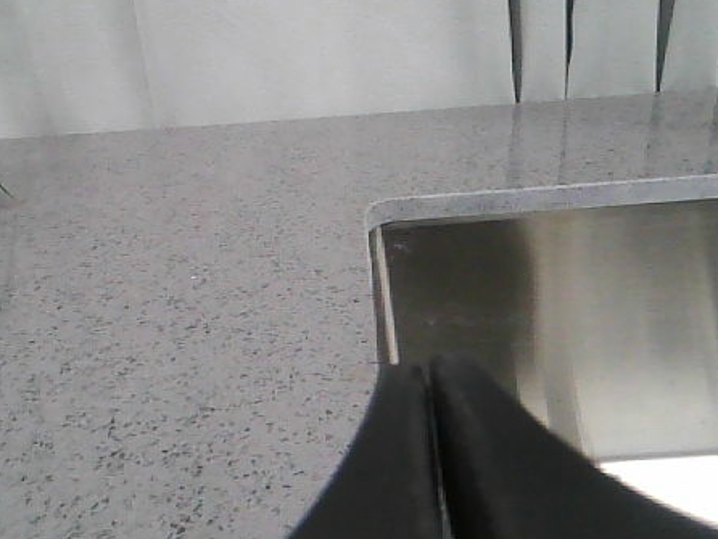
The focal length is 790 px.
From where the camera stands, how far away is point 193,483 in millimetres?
255

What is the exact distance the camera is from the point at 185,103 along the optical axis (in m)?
0.580

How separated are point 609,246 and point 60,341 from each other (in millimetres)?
312

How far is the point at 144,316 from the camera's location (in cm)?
35.0

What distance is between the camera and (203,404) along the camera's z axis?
0.289 metres

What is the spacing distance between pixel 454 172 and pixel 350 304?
0.157 m

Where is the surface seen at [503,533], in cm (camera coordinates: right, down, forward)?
(1.2, 2.2, 6.7)

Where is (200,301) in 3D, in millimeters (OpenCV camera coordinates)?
(-71, 14, 355)

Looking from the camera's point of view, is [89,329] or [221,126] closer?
[89,329]

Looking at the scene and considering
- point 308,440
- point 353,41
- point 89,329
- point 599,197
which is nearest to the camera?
point 308,440

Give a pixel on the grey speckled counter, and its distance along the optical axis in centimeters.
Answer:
[110, 374], 31.2 centimeters

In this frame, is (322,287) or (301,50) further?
(301,50)

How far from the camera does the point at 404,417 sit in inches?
3.69

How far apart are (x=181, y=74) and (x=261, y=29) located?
6.8 centimetres

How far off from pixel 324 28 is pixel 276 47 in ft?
0.126

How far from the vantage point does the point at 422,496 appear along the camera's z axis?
2.99 inches

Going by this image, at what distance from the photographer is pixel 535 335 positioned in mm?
494

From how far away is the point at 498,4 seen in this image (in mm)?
543
